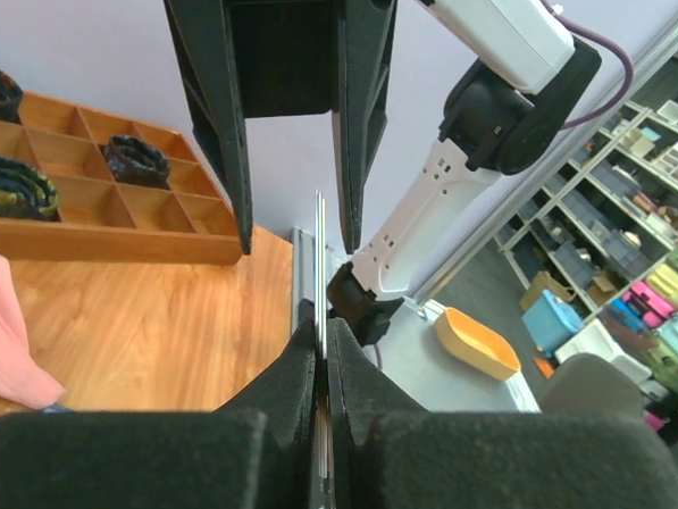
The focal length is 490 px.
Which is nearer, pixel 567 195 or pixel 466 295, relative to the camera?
pixel 466 295

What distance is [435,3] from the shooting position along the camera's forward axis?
1.027 feet

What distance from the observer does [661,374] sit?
353.9 cm

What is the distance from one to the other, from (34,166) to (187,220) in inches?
7.20

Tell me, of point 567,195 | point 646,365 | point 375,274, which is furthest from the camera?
point 567,195

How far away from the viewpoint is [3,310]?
0.414 m

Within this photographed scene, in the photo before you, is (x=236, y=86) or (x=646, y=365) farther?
(x=646, y=365)

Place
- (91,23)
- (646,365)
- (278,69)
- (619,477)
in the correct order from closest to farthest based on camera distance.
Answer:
(619,477)
(278,69)
(91,23)
(646,365)

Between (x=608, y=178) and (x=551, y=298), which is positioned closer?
(x=551, y=298)

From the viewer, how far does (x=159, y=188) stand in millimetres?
642

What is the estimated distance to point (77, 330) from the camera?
467 millimetres

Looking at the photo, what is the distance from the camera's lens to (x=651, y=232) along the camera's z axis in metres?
4.083

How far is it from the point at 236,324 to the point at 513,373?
589mm

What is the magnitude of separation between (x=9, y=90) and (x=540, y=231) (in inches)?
207.01

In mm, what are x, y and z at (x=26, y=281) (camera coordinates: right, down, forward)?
(-308, 26, 472)

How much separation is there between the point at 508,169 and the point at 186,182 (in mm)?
485

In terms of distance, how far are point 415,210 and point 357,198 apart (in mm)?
373

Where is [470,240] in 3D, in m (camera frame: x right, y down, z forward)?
(0.247, -0.027, 0.927)

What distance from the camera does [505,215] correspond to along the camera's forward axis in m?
0.898

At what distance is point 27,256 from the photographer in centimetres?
48.4

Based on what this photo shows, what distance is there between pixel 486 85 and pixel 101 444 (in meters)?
0.487

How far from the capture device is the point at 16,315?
16.44 inches

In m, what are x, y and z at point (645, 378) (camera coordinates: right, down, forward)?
(2.166, 0.879, 3.477)
